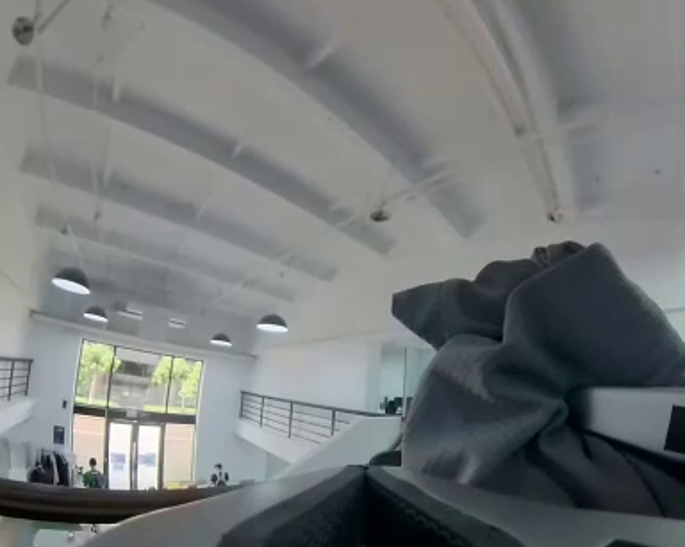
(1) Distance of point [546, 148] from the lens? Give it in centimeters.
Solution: Estimated at 196.4 cm.
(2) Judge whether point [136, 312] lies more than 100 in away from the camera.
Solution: Yes.
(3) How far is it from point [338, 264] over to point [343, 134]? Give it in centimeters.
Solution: That's roughly 288.1 cm.
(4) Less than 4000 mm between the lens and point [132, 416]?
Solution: No.
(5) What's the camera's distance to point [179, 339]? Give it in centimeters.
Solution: About 570.7 cm from the camera.
